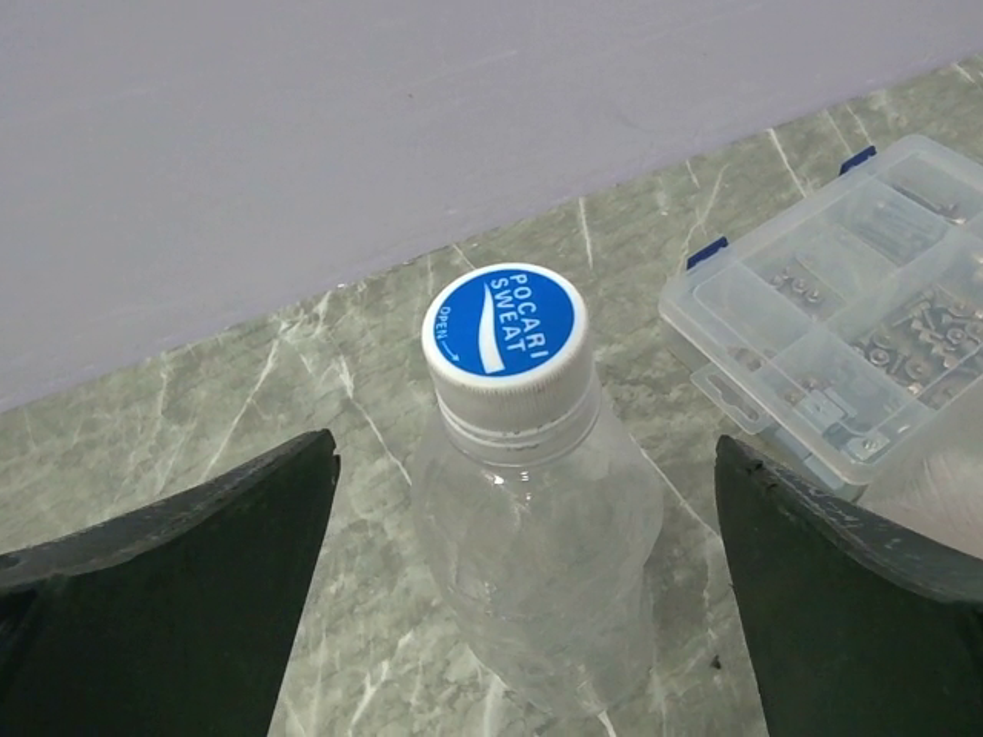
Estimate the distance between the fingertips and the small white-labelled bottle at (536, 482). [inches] 0.7 in
